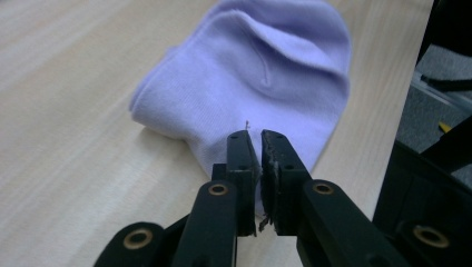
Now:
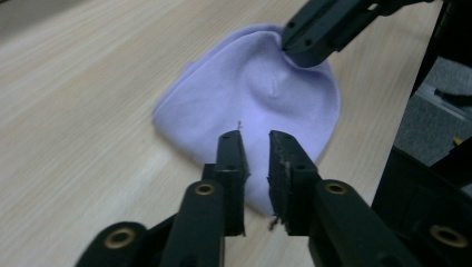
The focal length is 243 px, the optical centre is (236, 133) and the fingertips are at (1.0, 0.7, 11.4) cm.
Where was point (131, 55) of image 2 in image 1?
[101, 43]
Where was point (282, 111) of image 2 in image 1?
[278, 100]
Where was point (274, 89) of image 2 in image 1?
[266, 77]
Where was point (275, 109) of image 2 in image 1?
[270, 97]
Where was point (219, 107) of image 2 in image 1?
[211, 95]
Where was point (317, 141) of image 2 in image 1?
[319, 135]
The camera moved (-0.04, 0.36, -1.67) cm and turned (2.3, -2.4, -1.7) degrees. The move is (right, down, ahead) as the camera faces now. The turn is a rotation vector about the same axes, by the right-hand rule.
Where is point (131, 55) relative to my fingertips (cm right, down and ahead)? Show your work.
Same point in image 1: (101, 43)
Lens distortion: small
Corrected for the turn = (101, 43) rotated by (-2.3, 2.4, 1.7) degrees = (118, 52)
Disparity in x = 118 - 131 = -13 px
Pixels from centre = 118 - 236 = -118 px
Depth = (focal length × move right - pixels from centre × move ahead) / disparity = (243 × (-0.04) - (-118) × (-1.67)) / (-13) = (-9.72 - 197.06) / (-13) = -206.78 / (-13) = 15.9 cm
Right of the camera = (x - centre x) × depth / focal length = (131 - 236) × 15.9 / 243 = -6.9 cm
Down from the camera = (y - centre y) × depth / focal length = (55 - 133) × 15.9 / 243 = -5.1 cm
Offset = (right, down, depth) - fingertips = (-6.9, -5.1, 15.9) - (1.0, 0.7, 11.4) = (-7.9, -5.8, 4.5) cm
Would closing now pinch that exact spot? no
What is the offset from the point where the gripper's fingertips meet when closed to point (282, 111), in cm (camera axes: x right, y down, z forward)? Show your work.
Same point in image 1: (278, 100)
Lens distortion: small
Corrected for the turn = (278, 100) rotated by (-2.3, 2.4, 1.7) degrees = (289, 111)
Disparity in x = 289 - 282 = 7 px, too small to triangulate
Depth ≈ 13.7 cm
Right of the camera = (x - centre x) × depth / focal length = (282 - 236) × 13.7 / 243 = 2.6 cm
Down from the camera = (y - centre y) × depth / focal length = (111 - 133) × 13.7 / 243 = -1.2 cm
Offset = (right, down, depth) - fingertips = (2.6, -1.2, 13.7) - (1.0, 0.7, 11.4) = (1.6, -1.9, 2.3) cm
Would closing now pinch that exact spot? no
